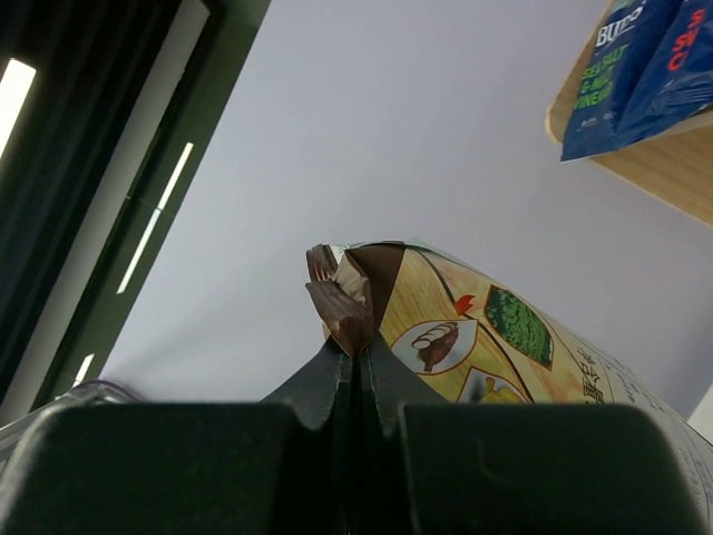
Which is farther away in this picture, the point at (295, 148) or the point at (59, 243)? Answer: The point at (59, 243).
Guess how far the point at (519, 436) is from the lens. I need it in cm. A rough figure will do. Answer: 3 centimeters.
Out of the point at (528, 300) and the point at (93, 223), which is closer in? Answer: The point at (528, 300).
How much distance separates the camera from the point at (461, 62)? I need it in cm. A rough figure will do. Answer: 71 centimeters.
